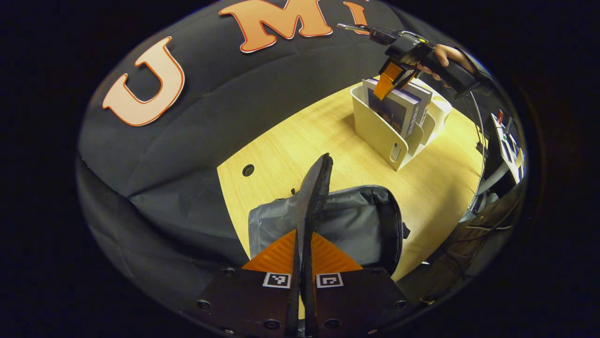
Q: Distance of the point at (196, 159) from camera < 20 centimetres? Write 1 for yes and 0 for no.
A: 0
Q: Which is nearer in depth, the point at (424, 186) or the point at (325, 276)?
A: The point at (325, 276)
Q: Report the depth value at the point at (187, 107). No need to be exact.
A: 35 centimetres
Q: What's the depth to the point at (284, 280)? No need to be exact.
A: 6 centimetres
